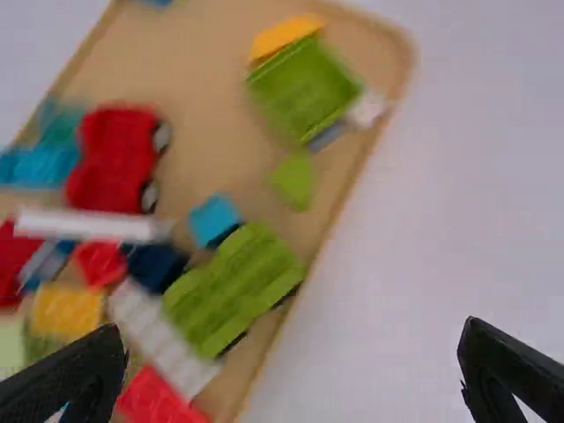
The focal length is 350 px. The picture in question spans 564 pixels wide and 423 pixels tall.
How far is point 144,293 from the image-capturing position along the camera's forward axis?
25.0 cm

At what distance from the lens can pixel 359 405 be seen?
0.809ft

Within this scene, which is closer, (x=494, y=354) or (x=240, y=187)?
(x=494, y=354)

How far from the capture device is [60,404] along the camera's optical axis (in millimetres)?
70

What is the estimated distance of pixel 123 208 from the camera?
250 millimetres

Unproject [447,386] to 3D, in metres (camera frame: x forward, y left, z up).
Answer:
(0.247, -0.114, -0.124)

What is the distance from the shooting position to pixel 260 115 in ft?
0.943

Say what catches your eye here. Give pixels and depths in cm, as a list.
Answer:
- small yellow block [286, 36]: 26.6 cm
- green open box [304, 88]: 26.1 cm

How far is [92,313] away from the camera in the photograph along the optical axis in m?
0.240

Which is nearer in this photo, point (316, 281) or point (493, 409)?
point (493, 409)

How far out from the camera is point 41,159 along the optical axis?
266 millimetres

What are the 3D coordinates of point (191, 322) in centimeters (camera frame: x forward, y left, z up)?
(22.9, 6.5, -7.2)

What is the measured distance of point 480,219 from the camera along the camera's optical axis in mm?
268

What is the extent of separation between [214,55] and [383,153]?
169mm

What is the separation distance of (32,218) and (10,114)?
13.8 cm

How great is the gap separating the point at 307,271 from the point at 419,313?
8.9 centimetres

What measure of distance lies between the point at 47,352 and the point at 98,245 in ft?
0.272

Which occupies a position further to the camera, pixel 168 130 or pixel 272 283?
pixel 168 130
